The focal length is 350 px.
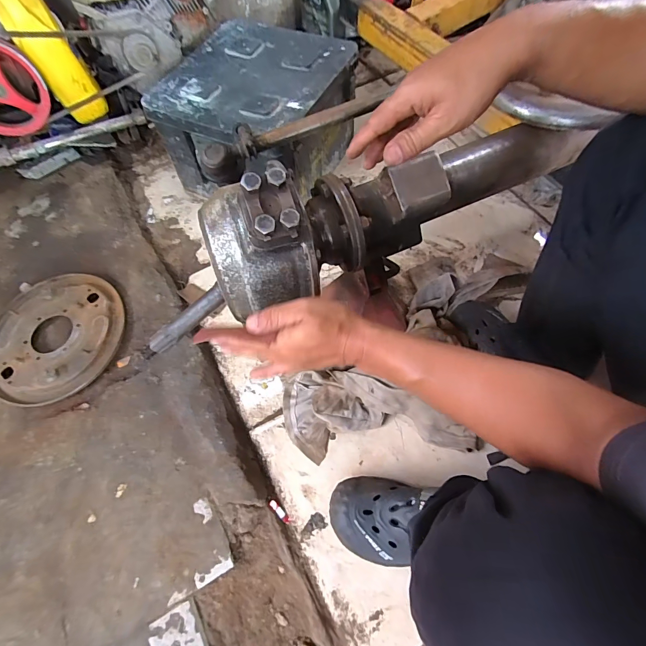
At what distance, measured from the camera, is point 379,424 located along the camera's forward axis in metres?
0.62

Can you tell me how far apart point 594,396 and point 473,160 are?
0.32 metres

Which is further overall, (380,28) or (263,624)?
(380,28)

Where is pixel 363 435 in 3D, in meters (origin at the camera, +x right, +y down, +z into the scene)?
(0.070, 0.204, 0.620)

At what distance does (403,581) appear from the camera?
503 millimetres

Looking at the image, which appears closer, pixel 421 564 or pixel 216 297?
pixel 421 564

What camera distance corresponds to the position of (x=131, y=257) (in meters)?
0.81

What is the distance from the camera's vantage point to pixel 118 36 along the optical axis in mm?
840

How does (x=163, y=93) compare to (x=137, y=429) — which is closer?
(x=137, y=429)

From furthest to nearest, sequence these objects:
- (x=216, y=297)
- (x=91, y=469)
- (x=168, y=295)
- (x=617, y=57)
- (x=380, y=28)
(x=380, y=28)
(x=168, y=295)
(x=91, y=469)
(x=216, y=297)
(x=617, y=57)

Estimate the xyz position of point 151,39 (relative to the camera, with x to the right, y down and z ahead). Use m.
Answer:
(-0.413, -0.672, 0.865)

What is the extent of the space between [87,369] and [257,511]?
1.435 feet

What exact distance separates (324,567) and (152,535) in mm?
284

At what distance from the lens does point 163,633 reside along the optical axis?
47.6 cm

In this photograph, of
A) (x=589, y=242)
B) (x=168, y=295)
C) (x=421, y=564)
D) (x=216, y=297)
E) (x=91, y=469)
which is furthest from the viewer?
(x=168, y=295)

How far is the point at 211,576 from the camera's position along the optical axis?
1.668 feet

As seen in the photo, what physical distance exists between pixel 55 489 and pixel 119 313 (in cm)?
35.0

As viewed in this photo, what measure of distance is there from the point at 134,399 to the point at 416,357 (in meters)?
0.57

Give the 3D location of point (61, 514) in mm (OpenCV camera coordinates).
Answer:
(-441, 325, 556)

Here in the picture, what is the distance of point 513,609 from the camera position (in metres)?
0.15

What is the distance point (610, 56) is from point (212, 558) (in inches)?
28.41

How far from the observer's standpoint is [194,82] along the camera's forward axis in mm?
784

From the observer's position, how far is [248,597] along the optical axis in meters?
0.51
